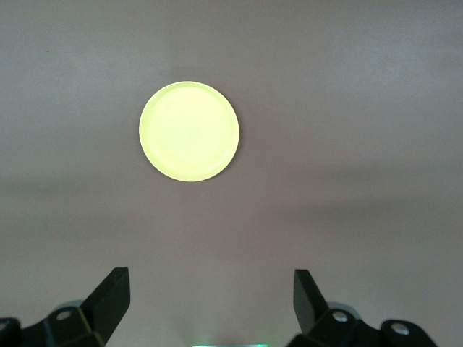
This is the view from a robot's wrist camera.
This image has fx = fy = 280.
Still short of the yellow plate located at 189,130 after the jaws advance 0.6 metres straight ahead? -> no
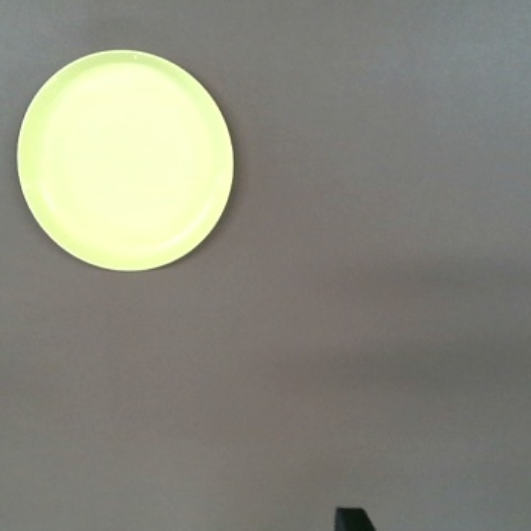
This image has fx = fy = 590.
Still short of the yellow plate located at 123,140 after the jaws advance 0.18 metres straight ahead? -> yes
